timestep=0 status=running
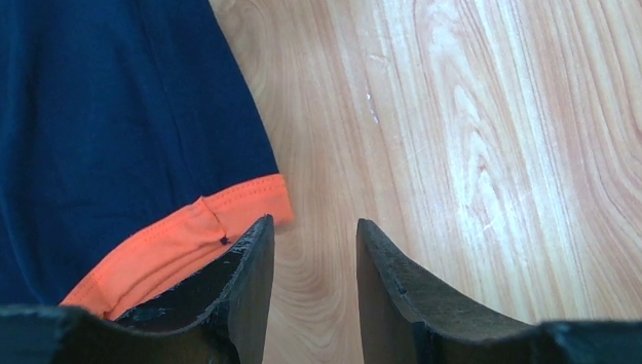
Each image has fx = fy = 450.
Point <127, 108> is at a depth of 18.6 centimeters.
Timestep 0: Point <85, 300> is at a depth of 19.2 centimeters.
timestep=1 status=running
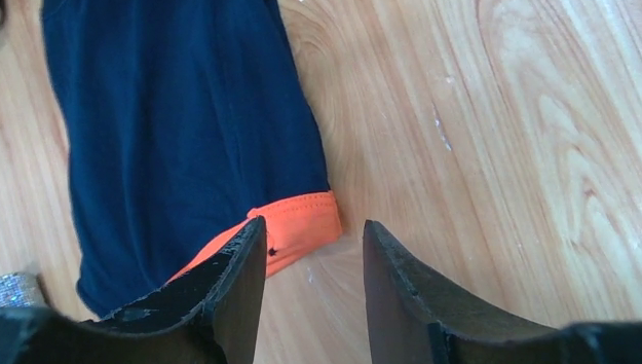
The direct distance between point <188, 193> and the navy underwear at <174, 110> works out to 4.6 centimeters.
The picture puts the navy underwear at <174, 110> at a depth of 23.9 centimeters.
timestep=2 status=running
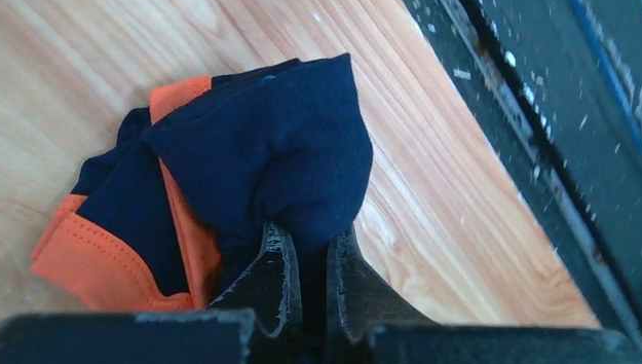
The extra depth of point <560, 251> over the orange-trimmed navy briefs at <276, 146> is 15.9 centimeters.
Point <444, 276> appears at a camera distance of 21.7 centimeters.
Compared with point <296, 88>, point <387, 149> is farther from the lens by 7.7 centimeters.
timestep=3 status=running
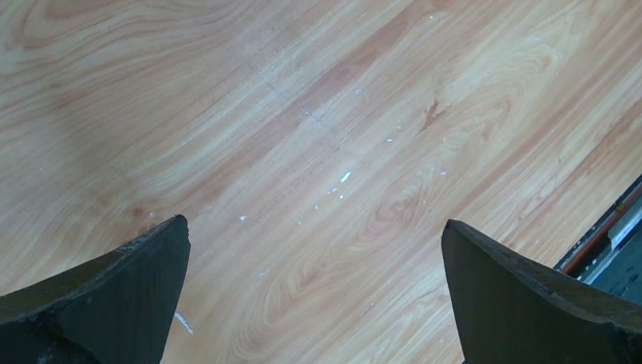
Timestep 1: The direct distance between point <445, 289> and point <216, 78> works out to 16.2 centimeters.
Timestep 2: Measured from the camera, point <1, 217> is 12.9 centimeters away.
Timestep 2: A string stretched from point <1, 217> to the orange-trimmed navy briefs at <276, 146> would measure 8.6 centimeters.
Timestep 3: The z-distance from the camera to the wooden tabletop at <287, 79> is 25.3 centimeters.
